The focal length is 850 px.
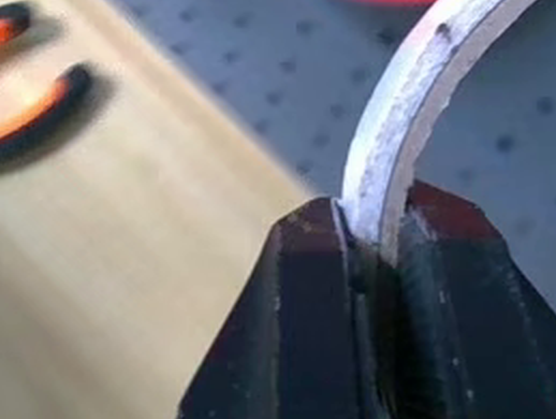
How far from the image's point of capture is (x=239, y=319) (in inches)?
2.99

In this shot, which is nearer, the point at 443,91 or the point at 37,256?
the point at 443,91

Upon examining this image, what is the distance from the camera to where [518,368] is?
67mm

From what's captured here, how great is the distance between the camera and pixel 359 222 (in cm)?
8.5

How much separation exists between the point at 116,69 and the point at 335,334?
1.005ft

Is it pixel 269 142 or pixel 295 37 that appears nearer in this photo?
pixel 295 37

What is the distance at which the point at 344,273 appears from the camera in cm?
7.7

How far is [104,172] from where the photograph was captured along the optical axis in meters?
0.341

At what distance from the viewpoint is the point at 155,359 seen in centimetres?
31.8

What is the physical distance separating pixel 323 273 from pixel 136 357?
0.251m

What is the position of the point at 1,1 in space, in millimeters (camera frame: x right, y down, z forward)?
(-119, -90, 359)

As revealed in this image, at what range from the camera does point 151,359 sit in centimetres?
31.8

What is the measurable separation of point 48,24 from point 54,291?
118 millimetres

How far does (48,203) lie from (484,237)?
0.274m

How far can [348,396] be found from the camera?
0.065 meters

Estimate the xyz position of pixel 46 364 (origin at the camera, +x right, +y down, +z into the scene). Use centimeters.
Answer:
(-8.3, 5.5, 30.8)

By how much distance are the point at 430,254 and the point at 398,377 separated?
1.2cm

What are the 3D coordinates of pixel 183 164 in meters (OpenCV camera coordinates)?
(-0.039, -0.019, 0.350)

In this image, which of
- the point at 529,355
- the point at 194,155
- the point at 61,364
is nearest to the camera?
the point at 529,355

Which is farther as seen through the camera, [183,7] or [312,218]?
[183,7]

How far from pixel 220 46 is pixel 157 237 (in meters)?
0.081

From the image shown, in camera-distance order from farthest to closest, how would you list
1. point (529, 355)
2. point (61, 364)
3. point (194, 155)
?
1. point (194, 155)
2. point (61, 364)
3. point (529, 355)

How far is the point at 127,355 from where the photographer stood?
0.316 metres
